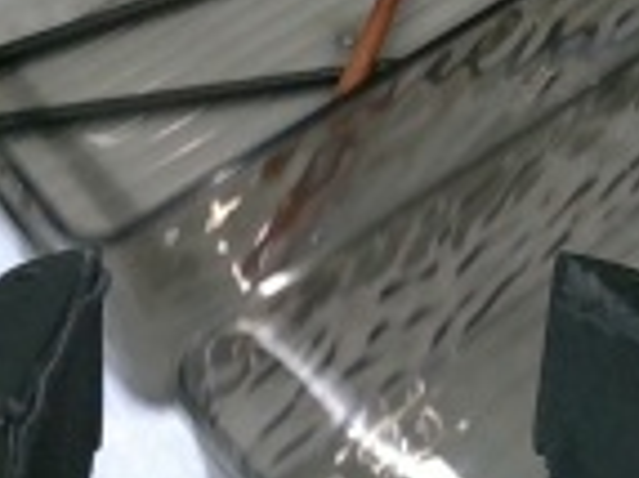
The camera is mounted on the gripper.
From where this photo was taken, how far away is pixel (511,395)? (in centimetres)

25.3 centimetres.

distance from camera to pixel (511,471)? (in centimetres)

24.0 centimetres.

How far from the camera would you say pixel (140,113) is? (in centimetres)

31.4 centimetres.

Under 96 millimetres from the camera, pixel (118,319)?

No.

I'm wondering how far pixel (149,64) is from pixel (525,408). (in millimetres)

168 millimetres.

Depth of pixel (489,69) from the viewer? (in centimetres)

24.0 centimetres.

